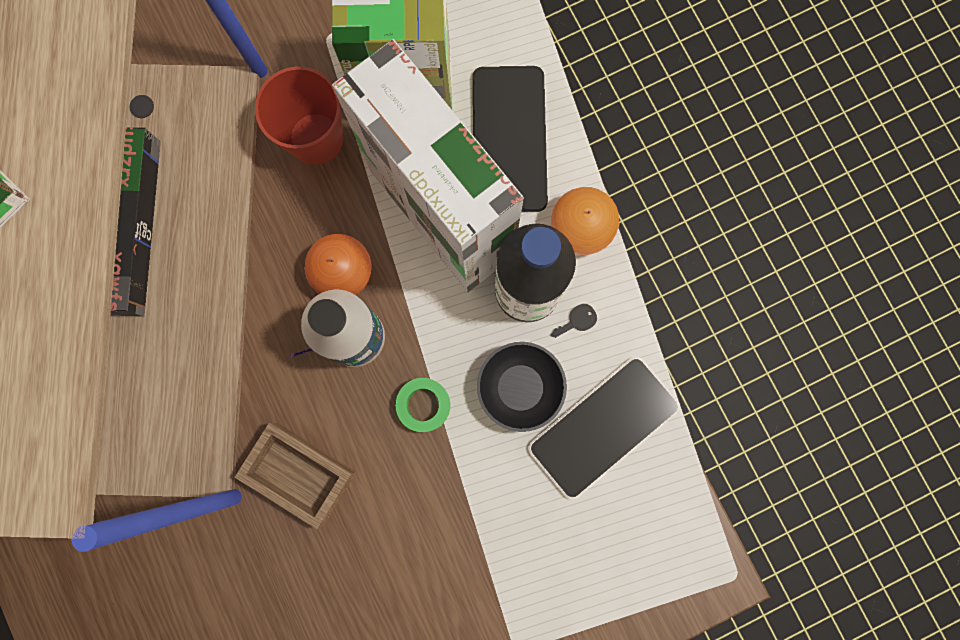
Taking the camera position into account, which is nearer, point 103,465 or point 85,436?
point 85,436

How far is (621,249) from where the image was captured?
84.6cm

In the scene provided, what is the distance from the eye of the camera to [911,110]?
1.490 metres

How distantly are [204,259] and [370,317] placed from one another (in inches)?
8.49

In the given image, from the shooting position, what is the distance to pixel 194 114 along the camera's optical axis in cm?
85.7

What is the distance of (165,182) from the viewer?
0.848 metres

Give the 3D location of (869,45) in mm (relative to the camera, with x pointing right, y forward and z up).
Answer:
(707, 1506, 498)

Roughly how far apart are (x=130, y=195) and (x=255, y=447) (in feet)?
0.895

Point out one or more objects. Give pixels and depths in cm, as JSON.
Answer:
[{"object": "key", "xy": [578, 320], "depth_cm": 83.3}]

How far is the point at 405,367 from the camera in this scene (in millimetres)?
832

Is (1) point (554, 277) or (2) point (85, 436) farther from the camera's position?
(1) point (554, 277)

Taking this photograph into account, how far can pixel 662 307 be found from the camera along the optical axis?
1.447 meters

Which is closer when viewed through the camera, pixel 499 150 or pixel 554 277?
pixel 554 277

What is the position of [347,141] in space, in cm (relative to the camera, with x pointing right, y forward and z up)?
(-13.8, 86.3, 18.6)

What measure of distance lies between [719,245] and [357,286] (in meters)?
0.858

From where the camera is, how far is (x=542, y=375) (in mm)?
824

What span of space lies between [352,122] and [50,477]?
13.97 inches

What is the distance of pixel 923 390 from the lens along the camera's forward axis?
1.426 metres
